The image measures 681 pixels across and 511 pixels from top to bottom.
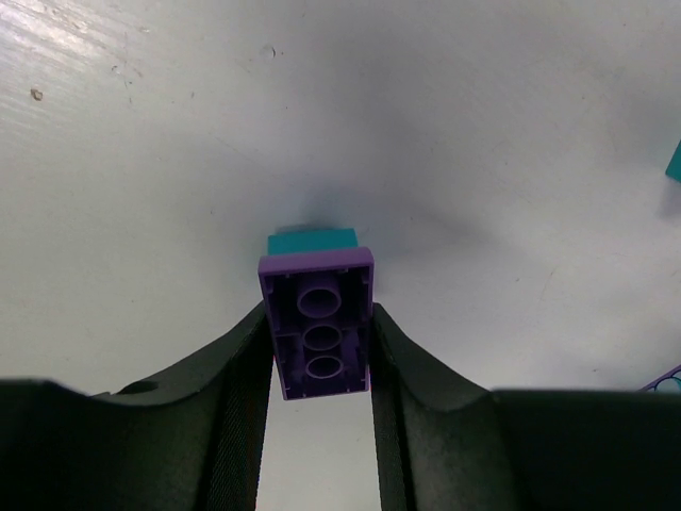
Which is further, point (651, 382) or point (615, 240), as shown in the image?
point (651, 382)

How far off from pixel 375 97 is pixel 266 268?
6.2 centimetres

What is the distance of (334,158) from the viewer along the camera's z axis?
0.137 metres

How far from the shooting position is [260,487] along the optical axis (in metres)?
0.284

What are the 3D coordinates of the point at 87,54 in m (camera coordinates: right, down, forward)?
(-0.064, -0.052, 0.106)

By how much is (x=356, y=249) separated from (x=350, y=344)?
1.44 inches

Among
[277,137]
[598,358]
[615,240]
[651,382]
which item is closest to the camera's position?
[277,137]

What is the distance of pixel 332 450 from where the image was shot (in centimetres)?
26.9

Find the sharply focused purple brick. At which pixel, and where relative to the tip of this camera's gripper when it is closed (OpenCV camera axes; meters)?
(317, 320), offset (-0.001, 0.002, -0.020)

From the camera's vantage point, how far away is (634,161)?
0.161m

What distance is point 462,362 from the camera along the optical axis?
23.0cm

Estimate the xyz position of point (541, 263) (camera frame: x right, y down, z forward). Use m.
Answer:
(0.093, 0.002, 0.190)

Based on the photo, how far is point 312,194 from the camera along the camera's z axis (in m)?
0.144

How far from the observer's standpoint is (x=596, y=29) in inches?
4.94

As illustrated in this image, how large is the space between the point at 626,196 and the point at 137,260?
19.6cm

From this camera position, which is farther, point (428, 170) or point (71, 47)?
point (428, 170)

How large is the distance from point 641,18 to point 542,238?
0.276ft

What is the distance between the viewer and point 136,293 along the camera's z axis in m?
0.158
